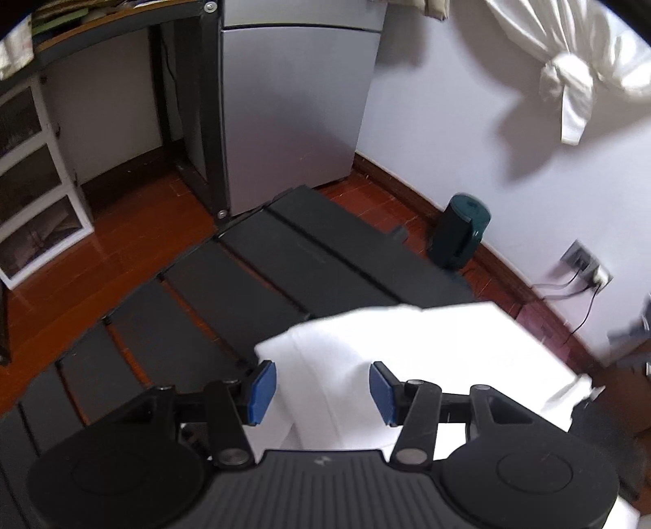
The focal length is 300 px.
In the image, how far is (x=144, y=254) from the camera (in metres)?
0.842

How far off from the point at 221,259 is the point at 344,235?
0.109 m

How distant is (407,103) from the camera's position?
0.808 meters

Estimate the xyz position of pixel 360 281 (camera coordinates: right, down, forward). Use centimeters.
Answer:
(3.0, -1.3, 24.0)

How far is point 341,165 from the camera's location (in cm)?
104.6

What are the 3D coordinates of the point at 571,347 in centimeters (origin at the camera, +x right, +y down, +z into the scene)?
(89.1, 17.6, 80.0)

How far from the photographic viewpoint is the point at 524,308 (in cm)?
88.8

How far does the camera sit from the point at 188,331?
19.9 centimetres

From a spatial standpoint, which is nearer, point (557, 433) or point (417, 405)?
point (557, 433)

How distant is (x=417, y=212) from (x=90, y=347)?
1117 millimetres

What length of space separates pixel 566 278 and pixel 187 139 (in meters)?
1.390

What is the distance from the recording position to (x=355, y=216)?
0.283 m

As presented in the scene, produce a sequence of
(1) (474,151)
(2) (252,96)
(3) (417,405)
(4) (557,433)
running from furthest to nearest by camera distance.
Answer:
(1) (474,151) > (2) (252,96) > (3) (417,405) > (4) (557,433)

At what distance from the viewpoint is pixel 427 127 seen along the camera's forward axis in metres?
0.823

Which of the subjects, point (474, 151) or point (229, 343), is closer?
point (229, 343)

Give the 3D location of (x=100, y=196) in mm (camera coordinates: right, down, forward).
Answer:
(-923, -423, 957)

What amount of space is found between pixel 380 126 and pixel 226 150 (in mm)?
563

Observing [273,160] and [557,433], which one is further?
[273,160]

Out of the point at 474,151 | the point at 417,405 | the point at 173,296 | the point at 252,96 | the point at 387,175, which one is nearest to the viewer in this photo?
the point at 417,405

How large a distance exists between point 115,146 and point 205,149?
54.1 centimetres

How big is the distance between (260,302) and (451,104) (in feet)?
2.882

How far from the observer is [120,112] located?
0.785 m

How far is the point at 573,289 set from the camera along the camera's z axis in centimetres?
72.7
